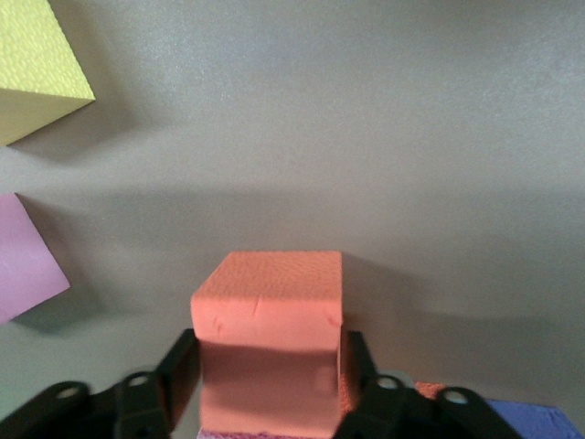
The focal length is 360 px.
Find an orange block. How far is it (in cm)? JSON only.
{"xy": [267, 310], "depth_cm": 13.5}
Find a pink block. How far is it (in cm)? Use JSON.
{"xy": [31, 274], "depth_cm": 19.1}
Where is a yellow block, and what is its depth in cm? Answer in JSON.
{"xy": [43, 82], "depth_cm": 15.3}
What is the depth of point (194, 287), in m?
0.201
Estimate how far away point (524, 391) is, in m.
0.192
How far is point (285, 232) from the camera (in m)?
0.187
